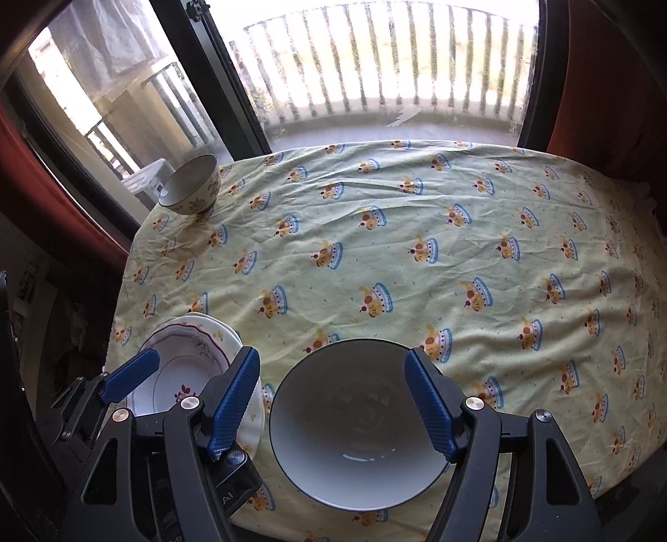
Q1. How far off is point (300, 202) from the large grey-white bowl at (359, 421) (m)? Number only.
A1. 0.30

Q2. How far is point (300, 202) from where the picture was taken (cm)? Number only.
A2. 37

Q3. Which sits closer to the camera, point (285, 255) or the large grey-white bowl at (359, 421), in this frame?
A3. large grey-white bowl at (359, 421)

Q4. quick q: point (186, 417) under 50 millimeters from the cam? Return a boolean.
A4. False

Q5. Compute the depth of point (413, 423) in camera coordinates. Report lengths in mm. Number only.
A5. 169

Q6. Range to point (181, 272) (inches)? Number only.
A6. 14

